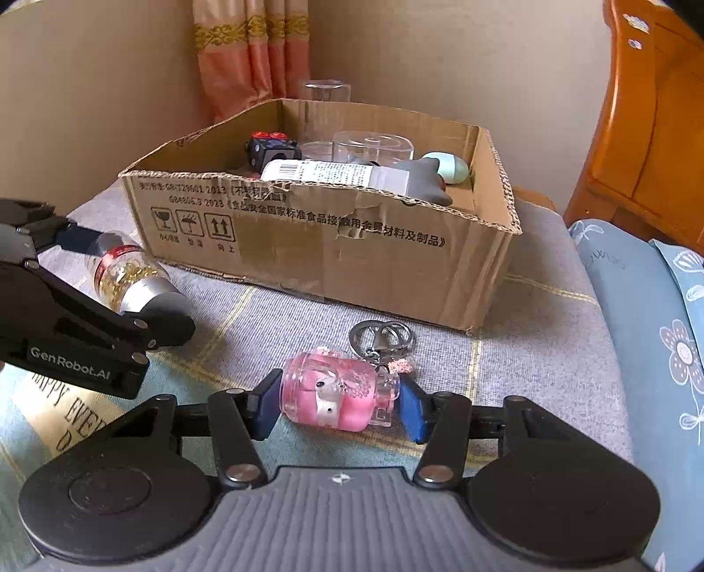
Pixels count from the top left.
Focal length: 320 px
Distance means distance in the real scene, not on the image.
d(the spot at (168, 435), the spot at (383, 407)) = 3 inches
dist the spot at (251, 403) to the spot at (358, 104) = 14 inches
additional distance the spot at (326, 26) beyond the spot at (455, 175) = 14 inches
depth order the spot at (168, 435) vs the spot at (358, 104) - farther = the spot at (358, 104)
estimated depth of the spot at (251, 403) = 4 inches
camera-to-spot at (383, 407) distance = 5 inches
